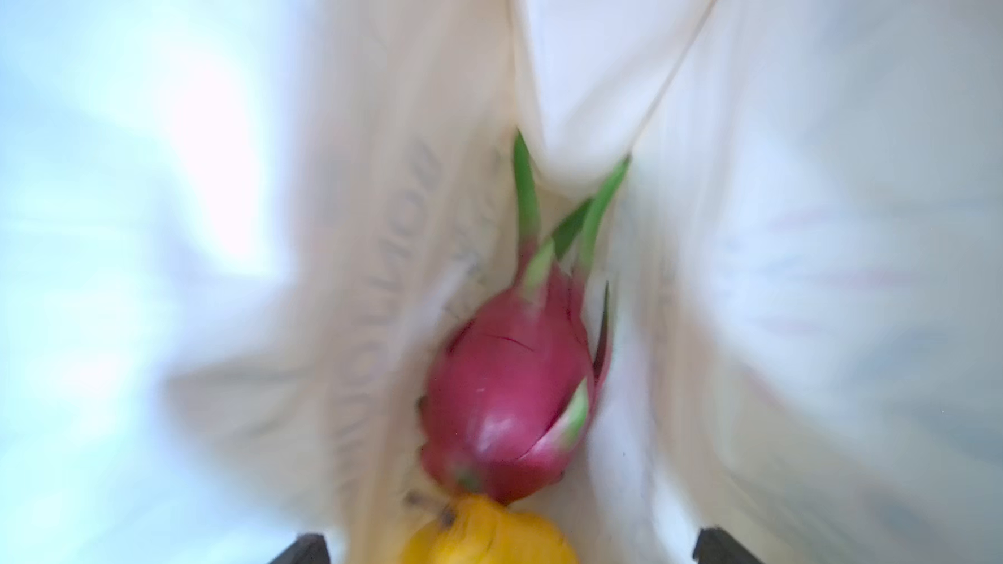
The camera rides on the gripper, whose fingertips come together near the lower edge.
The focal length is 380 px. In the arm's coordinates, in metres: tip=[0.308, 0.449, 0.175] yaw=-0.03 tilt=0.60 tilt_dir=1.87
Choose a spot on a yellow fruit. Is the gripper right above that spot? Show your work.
Yellow fruit: at (489, 563)
Spot straight below the gripper: (548, 470)
Offset right in the image ≈ -0.018 m
Offset up in the image ≈ -0.023 m
Image right, in the arm's axes = (cos(yaw), sin(yaw)) = (cos(-0.03), sin(-0.03)) = (1.000, -0.030)
Image up, in the arm's axes = (-sin(yaw), cos(yaw)) = (0.030, 1.000)
Move = offset right × image right + offset up × image up = -0.018 × (1.000, -0.030) + (-0.023) × (0.030, 1.000) = (-0.019, -0.022) m
New position = tip + move = (0.308, 0.449) + (-0.019, -0.022) = (0.289, 0.427) m
Length of the move = √((-0.019)² + (-0.022)²) = 0.029 m
Lined up (within 0.02 m)? 0.029 ≥ 0.02, so no
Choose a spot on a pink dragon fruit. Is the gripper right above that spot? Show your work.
Pink dragon fruit: at (515, 377)
Spot straight below the gripper: (548, 470)
Offset right in the image ≈ -0.013 m
Offset up in the image ≈ 0.041 m
Image right, in the arm's axes = (cos(yaw), sin(yaw)) = (cos(-0.03), sin(-0.03)) = (1.000, -0.030)
Image up, in the arm's axes = (-sin(yaw), cos(yaw)) = (0.030, 1.000)
Move = offset right × image right + offset up × image up = -0.013 × (1.000, -0.030) + 0.041 × (0.030, 1.000) = (-0.012, 0.041) m
New position = tip + move = (0.308, 0.449) + (-0.012, 0.041) = (0.296, 0.490) m
Length of the move = √((-0.012)² + 0.041²) = 0.043 m
Lined up (within 0.02 m)? 0.043 ≥ 0.02, so no
